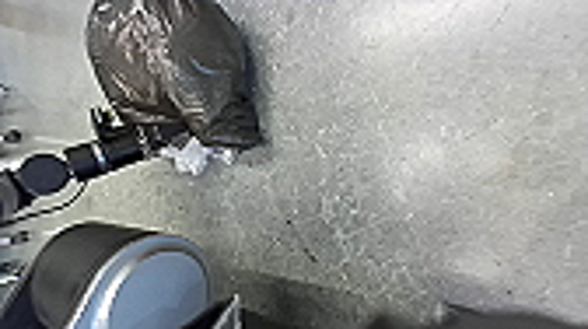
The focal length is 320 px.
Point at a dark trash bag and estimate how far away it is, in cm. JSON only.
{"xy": [169, 54], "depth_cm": 45.5}
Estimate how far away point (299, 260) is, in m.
0.524
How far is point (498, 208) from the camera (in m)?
0.351
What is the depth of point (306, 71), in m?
0.496
